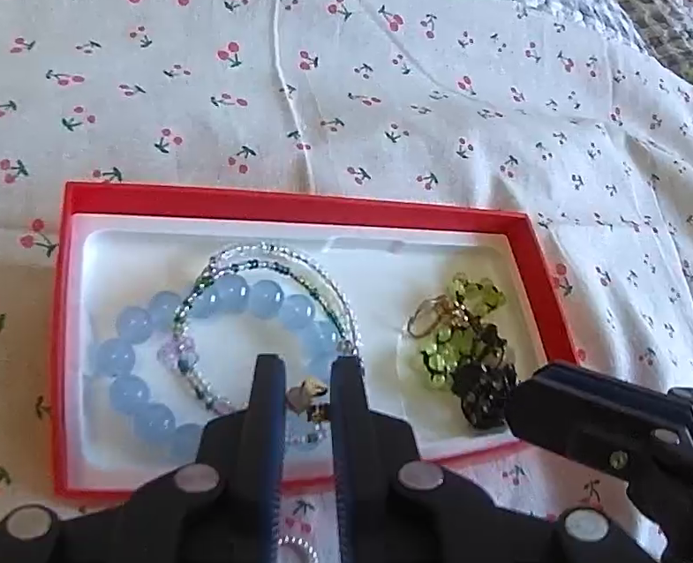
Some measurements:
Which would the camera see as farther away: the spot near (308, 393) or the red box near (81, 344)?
the spot near (308, 393)
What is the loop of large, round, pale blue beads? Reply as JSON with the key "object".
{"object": "beaded bracelet"}
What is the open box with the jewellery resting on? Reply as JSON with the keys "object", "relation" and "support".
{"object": "open box", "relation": "on", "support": "white cloth with a cherry pattern"}
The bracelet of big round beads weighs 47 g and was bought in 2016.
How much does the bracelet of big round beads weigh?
47 g
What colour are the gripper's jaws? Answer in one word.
Black
